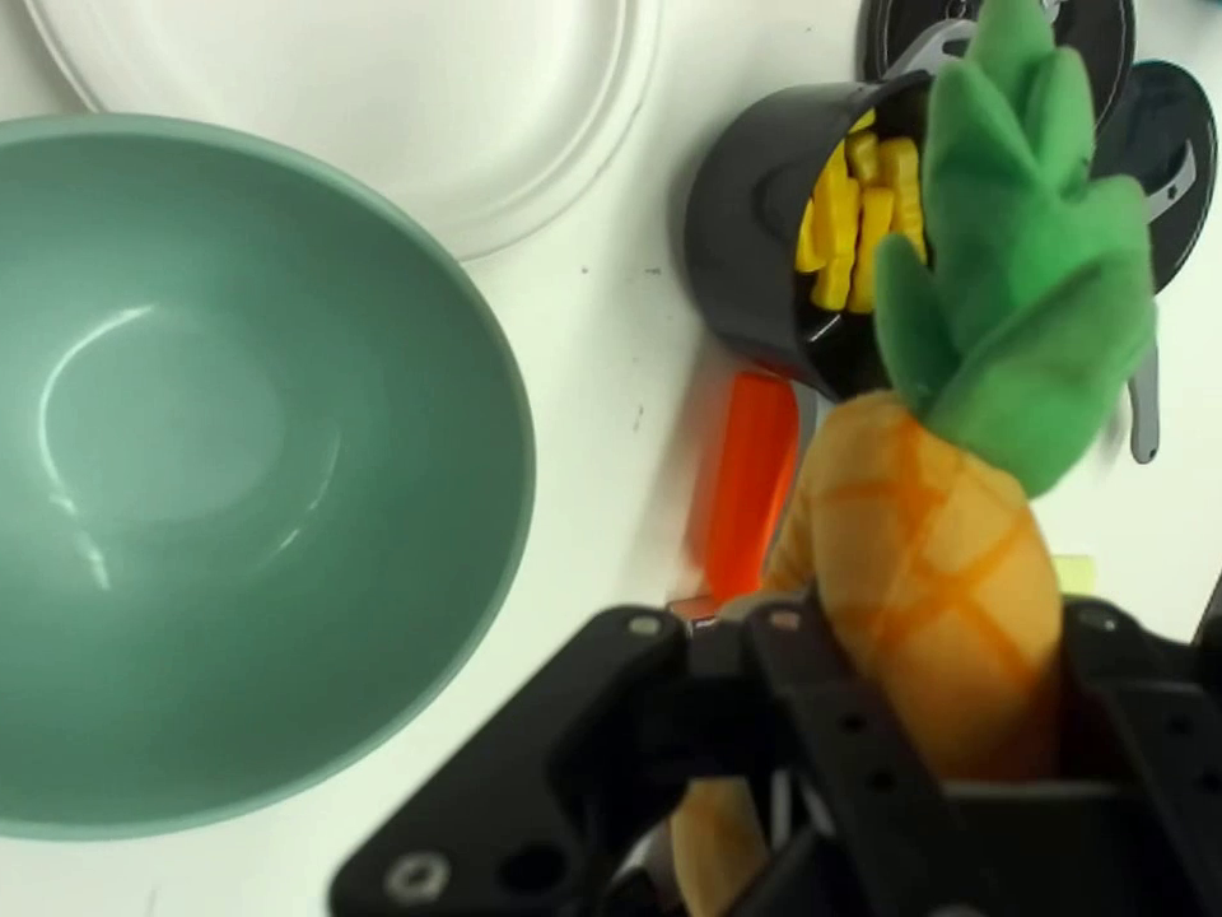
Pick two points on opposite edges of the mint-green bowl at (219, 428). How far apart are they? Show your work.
Real size ≈ 16.5 cm
Edge pixels: (216, 127), (216, 819)
Apparent size = 819 − 127 = 692 px
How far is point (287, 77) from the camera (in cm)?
27.0
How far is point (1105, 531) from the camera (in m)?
0.546
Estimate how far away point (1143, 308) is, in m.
0.133
